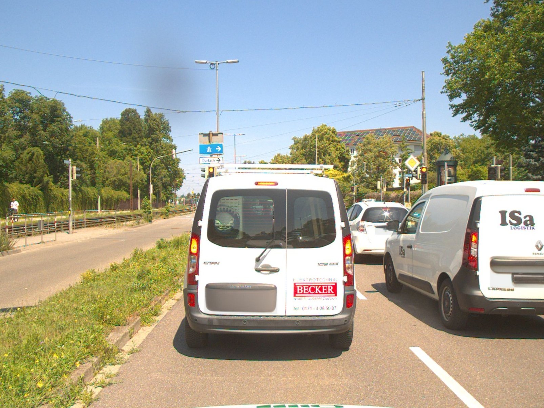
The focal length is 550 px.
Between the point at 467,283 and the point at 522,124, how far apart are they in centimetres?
4156

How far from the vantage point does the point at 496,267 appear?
6204 millimetres

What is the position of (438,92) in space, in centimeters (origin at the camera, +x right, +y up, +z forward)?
(1273, 811, 4198)

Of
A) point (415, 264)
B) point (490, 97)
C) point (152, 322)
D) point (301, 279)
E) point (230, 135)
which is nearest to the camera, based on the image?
point (301, 279)

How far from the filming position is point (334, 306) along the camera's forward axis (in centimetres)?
527

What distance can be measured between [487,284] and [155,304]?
4268 millimetres

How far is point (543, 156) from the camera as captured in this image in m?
61.4

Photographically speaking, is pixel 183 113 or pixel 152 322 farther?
pixel 183 113

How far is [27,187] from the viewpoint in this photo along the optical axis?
2071 inches

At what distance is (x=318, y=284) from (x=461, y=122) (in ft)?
145

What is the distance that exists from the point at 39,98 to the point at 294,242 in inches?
2780

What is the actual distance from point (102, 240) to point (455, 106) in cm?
3396

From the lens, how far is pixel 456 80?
41.3 m

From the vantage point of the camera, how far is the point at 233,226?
18.5 ft

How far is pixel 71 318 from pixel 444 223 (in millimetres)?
4786

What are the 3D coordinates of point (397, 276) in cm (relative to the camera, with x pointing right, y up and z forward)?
(212, -116, 927)

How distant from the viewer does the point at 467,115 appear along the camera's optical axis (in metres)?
43.2

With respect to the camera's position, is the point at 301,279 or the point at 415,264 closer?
the point at 301,279

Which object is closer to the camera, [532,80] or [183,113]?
[183,113]

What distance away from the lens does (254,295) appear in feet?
17.1

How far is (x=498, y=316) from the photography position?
24.3 feet

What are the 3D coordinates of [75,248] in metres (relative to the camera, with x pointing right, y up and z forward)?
(-6.92, -1.48, 19.37)

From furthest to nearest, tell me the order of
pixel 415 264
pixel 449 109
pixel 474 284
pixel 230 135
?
pixel 230 135, pixel 449 109, pixel 415 264, pixel 474 284
